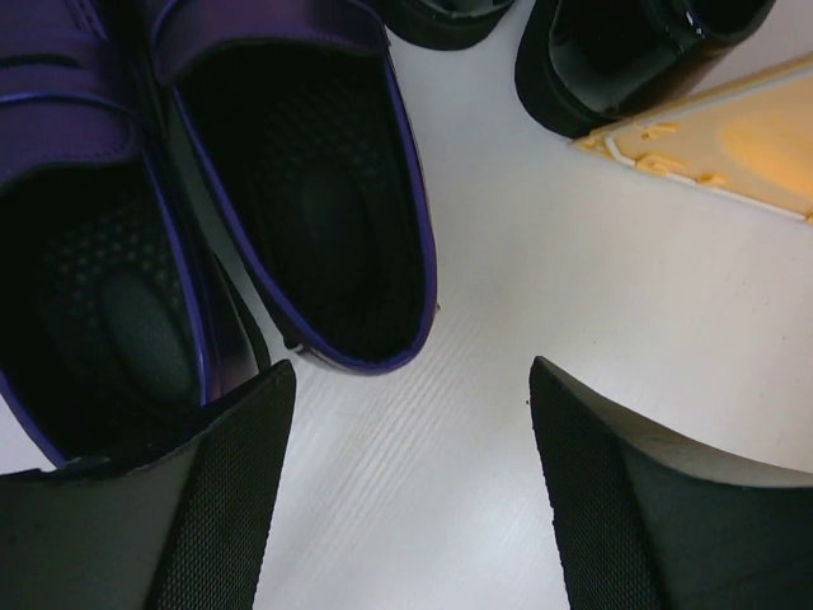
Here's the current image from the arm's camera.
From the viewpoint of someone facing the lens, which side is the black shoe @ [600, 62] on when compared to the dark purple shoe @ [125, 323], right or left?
left
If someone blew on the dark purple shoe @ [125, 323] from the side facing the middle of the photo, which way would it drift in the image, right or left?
left
